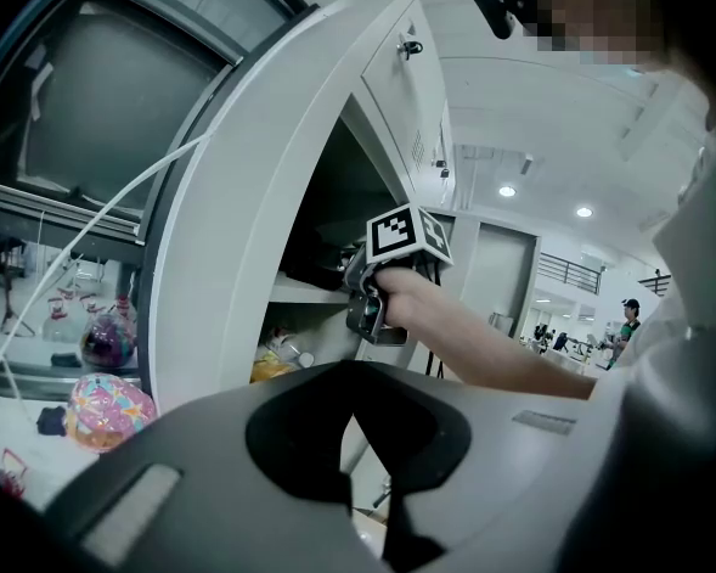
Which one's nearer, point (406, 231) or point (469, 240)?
point (406, 231)

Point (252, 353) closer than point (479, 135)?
yep

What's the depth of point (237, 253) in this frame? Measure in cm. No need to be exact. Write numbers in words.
eleven centimetres

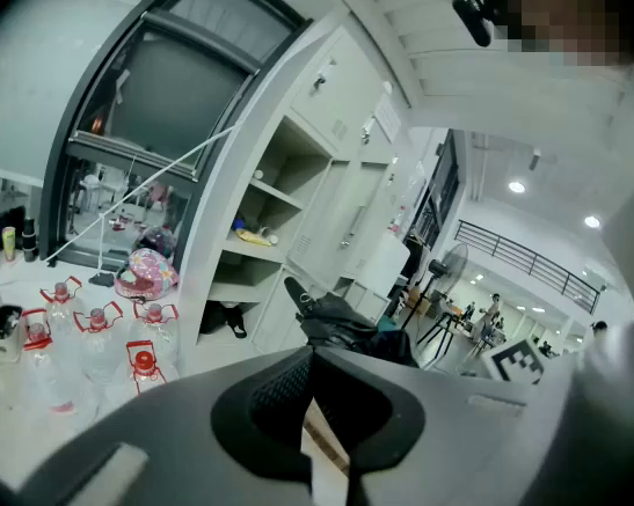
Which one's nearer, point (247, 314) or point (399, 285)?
point (247, 314)

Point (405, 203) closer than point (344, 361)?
nope

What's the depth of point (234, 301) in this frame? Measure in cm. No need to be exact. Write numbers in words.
sixty-four centimetres

